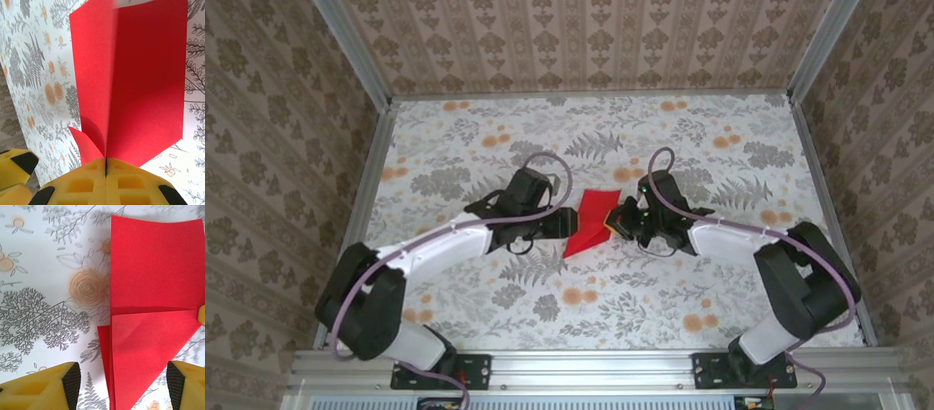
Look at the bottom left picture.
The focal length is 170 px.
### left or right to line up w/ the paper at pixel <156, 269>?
right

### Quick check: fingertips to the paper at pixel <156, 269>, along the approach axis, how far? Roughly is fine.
about 4 inches

